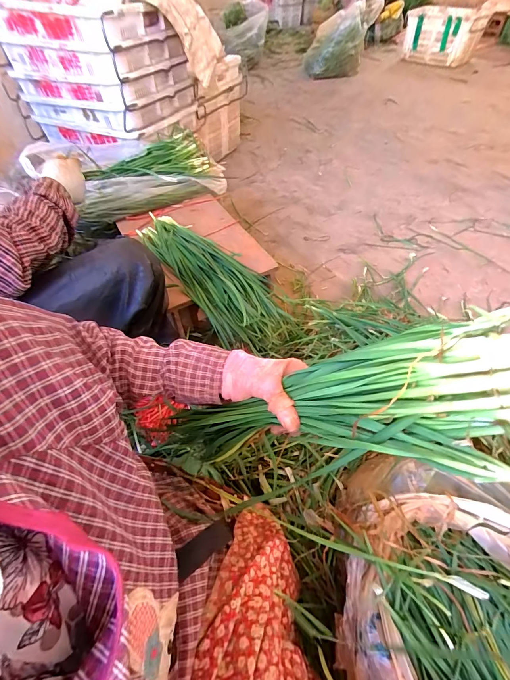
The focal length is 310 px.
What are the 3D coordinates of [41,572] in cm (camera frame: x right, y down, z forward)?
(-12.5, 13.6, 18.3)

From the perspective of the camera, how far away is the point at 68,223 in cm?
60.4

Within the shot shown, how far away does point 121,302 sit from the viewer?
57.5 centimetres

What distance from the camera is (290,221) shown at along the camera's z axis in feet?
4.570

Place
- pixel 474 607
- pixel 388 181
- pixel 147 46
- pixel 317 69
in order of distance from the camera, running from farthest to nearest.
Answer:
pixel 317 69 > pixel 388 181 > pixel 147 46 > pixel 474 607

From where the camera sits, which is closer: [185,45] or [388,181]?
[185,45]

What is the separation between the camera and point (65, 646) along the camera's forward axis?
0.628ft

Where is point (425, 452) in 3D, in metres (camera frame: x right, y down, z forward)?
(0.139, 0.092, 0.255)

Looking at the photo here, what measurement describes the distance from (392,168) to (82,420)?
1.893 metres

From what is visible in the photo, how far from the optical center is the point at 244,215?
144.2 centimetres

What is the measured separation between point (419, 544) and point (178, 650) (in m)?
0.358

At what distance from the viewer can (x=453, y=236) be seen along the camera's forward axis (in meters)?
1.348

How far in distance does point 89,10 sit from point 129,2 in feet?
0.396

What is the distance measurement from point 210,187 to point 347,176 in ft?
2.995

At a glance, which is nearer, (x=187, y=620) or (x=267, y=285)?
(x=187, y=620)

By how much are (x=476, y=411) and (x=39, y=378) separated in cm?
30.5

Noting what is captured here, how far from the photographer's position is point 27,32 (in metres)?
1.095

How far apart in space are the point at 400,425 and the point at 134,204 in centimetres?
95.6

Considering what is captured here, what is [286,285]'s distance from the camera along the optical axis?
115.5 cm

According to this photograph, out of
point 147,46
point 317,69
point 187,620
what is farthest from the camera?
point 317,69

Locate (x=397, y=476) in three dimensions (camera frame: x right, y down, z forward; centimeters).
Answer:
(23.1, 22.2, 50.8)

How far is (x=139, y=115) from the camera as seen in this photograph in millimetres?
1109

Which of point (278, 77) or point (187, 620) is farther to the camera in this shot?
point (278, 77)
